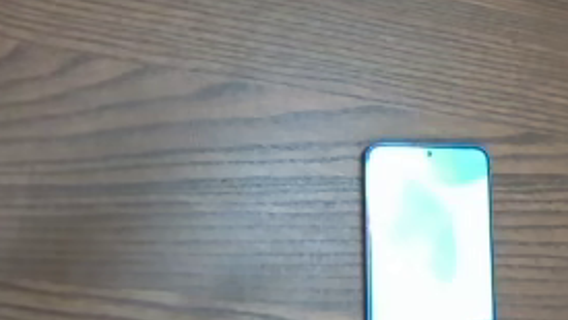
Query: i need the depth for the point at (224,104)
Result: 37.1 cm.
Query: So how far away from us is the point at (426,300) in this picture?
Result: 36.6 cm.
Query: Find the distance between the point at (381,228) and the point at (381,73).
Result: 9.0 cm.
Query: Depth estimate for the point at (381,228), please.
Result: 36.8 cm.
